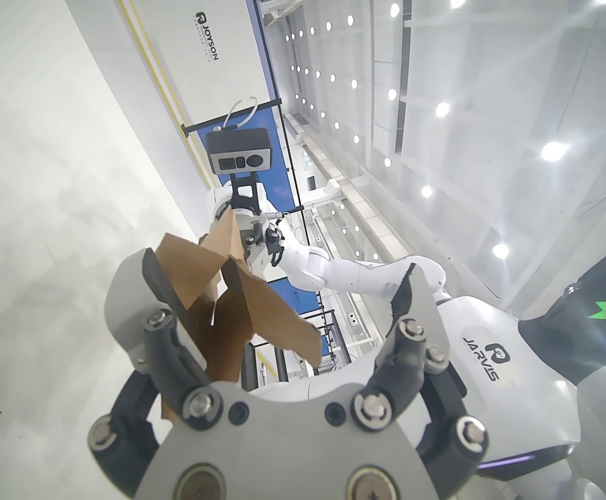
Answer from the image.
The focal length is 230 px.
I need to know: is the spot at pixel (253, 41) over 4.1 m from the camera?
No
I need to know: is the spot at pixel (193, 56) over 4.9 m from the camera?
No
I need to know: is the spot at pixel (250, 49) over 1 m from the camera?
Yes
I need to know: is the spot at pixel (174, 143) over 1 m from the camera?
Yes
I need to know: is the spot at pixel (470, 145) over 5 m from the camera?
No
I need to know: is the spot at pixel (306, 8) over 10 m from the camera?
No
